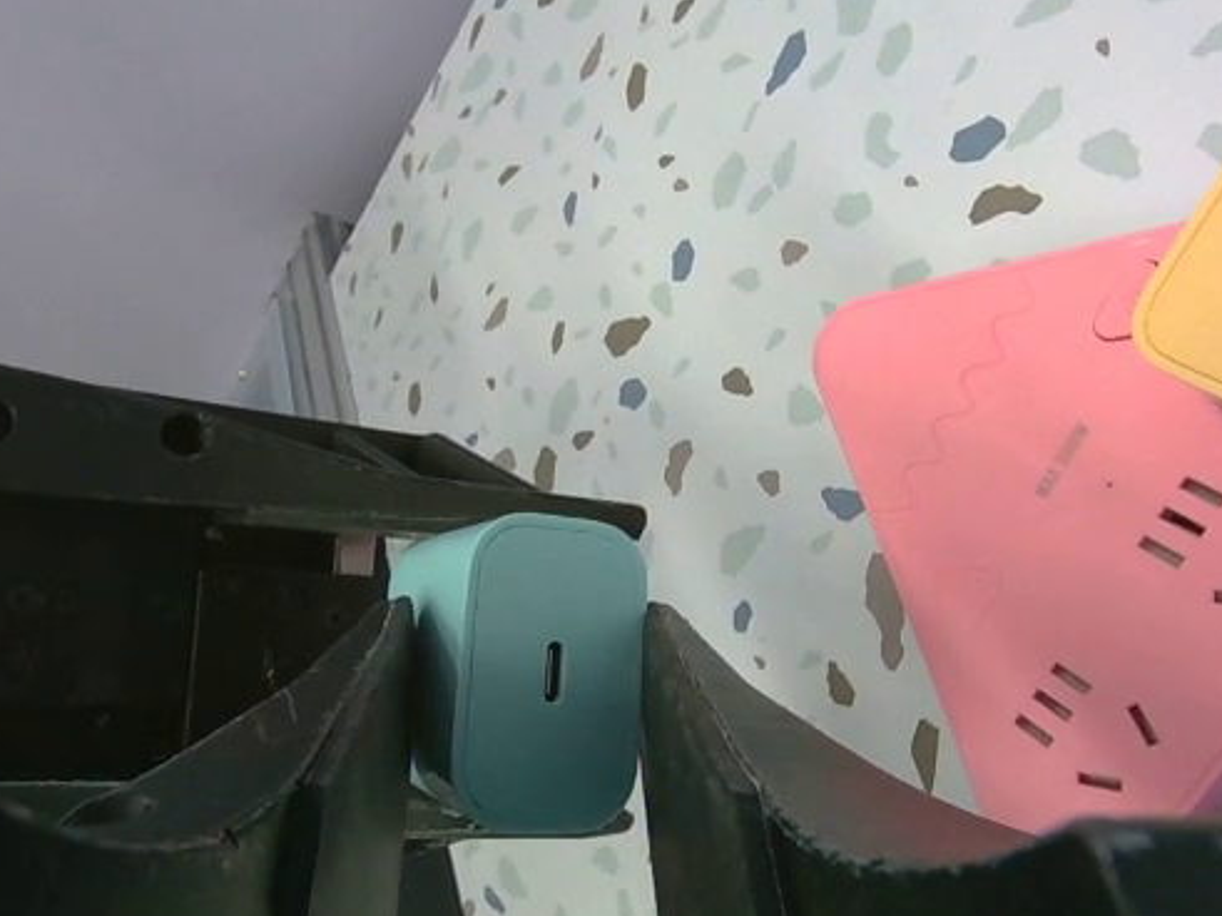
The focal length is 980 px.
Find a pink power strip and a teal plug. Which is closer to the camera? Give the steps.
Pink power strip: pixel (1096, 533), depth ≈ 18.3 cm
Teal plug: pixel (526, 601), depth ≈ 13.2 cm
Comparison: 13.2 < 18.3
Answer: teal plug
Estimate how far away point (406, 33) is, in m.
0.59
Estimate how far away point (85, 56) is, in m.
0.55
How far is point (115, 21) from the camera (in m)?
0.54
